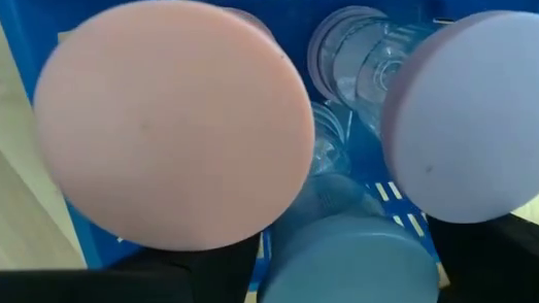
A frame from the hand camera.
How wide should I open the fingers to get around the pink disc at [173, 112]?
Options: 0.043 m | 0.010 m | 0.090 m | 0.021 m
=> 0.043 m
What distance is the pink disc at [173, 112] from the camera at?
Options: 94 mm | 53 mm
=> 53 mm
